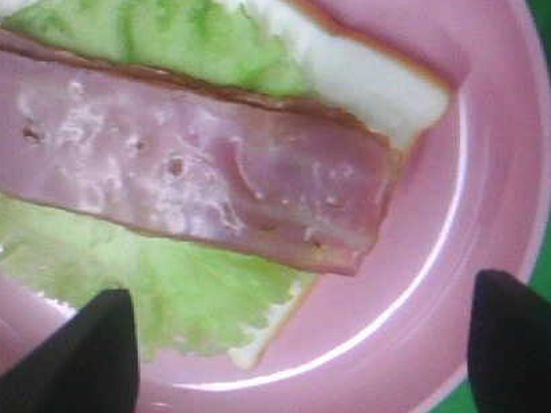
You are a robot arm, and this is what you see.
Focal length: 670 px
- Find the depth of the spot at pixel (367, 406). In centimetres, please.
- ~21.4 cm
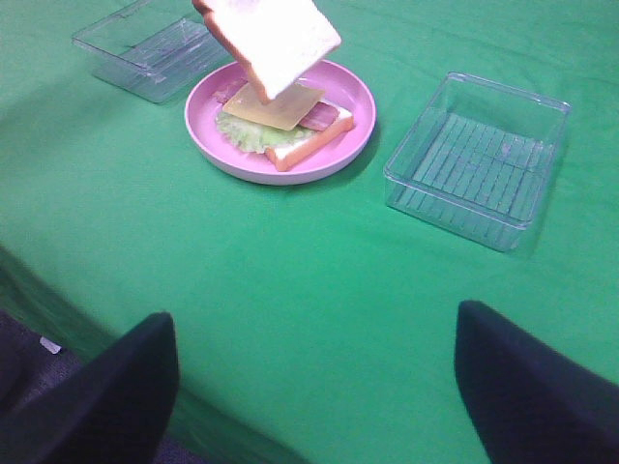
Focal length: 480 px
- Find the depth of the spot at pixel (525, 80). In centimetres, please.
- ~61.6 cm
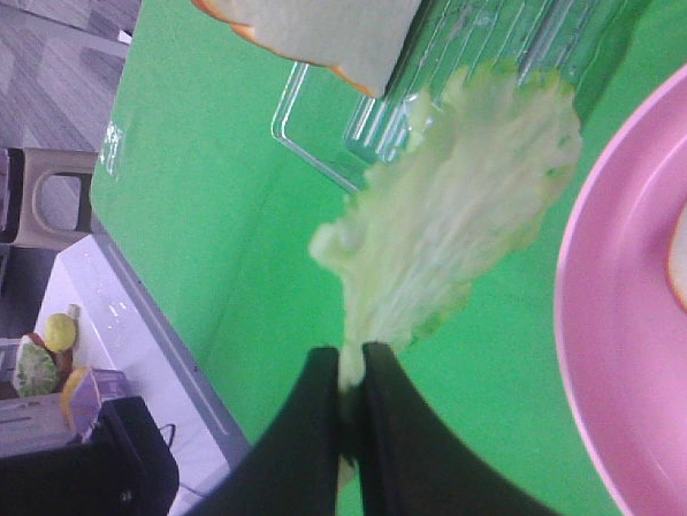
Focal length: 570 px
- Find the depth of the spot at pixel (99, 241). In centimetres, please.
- ~131.5 cm
